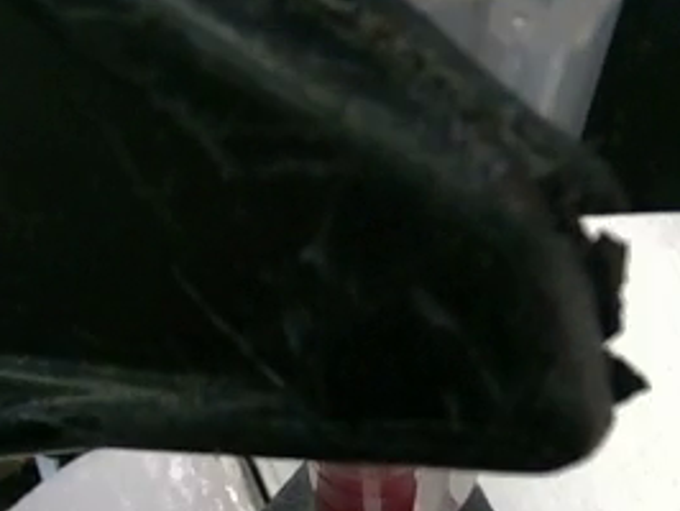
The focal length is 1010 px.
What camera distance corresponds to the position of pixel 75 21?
0.155ft

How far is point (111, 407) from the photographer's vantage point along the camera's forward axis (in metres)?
0.06

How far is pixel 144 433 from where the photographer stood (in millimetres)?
61

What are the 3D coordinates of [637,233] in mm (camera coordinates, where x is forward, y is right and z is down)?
(409, 124, -9)

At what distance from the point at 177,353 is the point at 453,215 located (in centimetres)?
2.0

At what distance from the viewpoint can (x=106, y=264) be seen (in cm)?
5.6

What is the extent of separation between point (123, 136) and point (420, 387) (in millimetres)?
19

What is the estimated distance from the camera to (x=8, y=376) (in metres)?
0.07

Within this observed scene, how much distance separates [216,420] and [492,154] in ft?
0.08

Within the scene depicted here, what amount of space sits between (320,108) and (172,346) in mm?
19

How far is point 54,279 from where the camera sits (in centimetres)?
5.9

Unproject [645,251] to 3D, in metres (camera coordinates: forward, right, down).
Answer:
(0.405, 0.126, -0.002)

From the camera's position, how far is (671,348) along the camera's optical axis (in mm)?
385

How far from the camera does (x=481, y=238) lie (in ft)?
0.15

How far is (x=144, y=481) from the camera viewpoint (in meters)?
0.45

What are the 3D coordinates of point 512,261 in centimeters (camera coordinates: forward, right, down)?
(4.5, 0.8, 0.0)
